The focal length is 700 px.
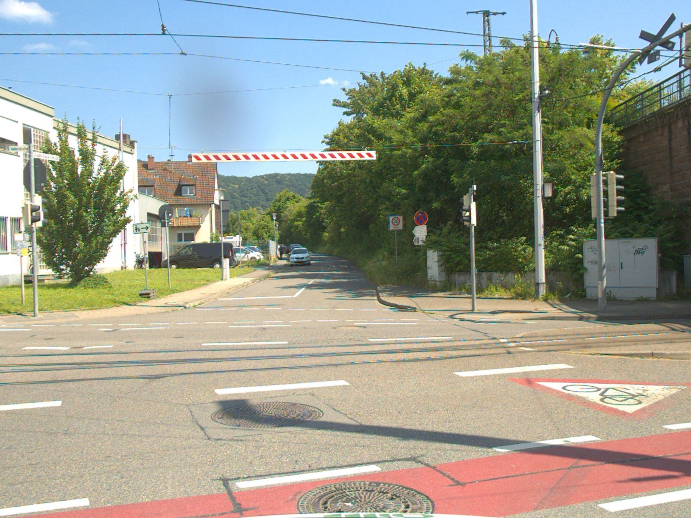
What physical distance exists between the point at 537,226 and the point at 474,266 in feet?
9.93

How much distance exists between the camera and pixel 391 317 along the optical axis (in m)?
18.0

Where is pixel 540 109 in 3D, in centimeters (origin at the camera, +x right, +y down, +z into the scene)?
(658, -481, 2361)

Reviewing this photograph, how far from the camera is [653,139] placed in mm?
24185

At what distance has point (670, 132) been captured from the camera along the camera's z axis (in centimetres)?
2292

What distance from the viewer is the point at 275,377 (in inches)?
329

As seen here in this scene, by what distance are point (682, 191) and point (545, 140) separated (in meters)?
4.58

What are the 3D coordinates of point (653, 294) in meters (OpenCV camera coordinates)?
(9.03, 1.00, 20.50)

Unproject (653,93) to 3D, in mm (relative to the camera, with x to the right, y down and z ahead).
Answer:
(10659, -5454, 24178)

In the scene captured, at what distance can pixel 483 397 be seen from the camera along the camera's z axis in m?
7.21

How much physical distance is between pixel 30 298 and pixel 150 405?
644 inches

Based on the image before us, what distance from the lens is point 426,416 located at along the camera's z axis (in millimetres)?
6384

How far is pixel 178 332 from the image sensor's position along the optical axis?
47.9 feet

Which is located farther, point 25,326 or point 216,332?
point 25,326

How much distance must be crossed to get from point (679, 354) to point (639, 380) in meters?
1.95

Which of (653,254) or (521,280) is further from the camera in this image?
(521,280)

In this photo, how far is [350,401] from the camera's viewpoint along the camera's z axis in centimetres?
707

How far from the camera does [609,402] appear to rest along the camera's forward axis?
703 cm

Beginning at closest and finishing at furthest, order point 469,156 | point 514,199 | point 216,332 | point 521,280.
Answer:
point 216,332, point 521,280, point 514,199, point 469,156

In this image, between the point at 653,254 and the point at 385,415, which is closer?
the point at 385,415

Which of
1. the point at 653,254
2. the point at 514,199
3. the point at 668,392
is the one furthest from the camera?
the point at 514,199

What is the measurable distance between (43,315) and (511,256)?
14525 millimetres

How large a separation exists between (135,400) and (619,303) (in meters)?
15.8
